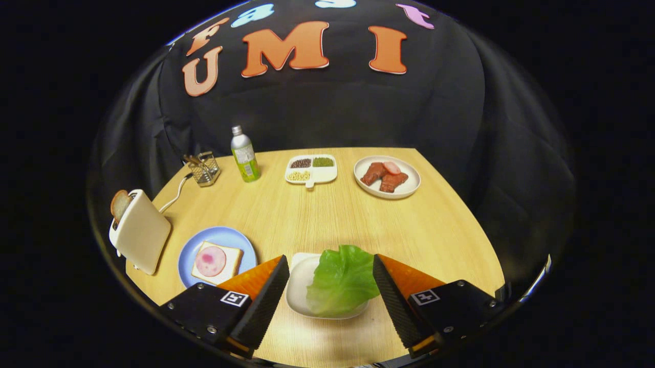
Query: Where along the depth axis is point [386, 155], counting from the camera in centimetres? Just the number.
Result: 60.2
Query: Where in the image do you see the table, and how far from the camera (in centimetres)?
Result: [327, 214], 37.4 cm
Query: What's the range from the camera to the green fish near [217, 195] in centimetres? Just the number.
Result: no green fish in this image
